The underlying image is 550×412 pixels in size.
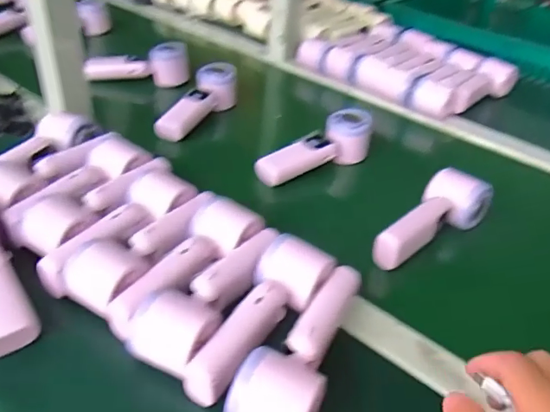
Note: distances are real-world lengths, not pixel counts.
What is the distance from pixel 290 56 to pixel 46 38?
0.482m

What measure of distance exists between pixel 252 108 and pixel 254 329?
0.805m

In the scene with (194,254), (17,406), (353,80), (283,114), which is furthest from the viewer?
(283,114)

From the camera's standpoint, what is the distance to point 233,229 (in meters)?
0.481

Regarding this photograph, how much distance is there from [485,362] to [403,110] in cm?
56.3

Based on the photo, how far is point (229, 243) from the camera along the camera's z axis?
0.476 m

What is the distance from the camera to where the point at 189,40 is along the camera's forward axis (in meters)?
1.141

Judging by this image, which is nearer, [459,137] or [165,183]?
[165,183]

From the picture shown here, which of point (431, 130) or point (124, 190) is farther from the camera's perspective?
point (431, 130)

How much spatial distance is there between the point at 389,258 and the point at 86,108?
1.408 feet

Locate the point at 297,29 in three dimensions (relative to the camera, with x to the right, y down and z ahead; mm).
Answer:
(41, -325, 932)

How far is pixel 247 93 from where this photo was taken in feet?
3.738

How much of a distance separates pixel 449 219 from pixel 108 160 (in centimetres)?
38.3

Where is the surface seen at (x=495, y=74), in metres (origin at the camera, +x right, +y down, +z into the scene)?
(0.385, -0.230, 0.880)

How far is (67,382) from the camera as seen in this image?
1.291 ft

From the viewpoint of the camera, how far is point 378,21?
1.067 meters

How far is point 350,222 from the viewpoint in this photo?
888 millimetres

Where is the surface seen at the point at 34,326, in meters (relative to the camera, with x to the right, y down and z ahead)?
(-0.197, 0.099, 0.413)

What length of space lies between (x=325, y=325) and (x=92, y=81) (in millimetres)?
593

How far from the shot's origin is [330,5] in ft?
3.769

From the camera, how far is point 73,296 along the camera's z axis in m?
0.438

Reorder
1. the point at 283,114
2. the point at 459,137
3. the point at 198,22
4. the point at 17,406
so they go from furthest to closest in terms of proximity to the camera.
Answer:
the point at 198,22 > the point at 283,114 > the point at 459,137 > the point at 17,406

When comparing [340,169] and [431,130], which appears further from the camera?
[431,130]
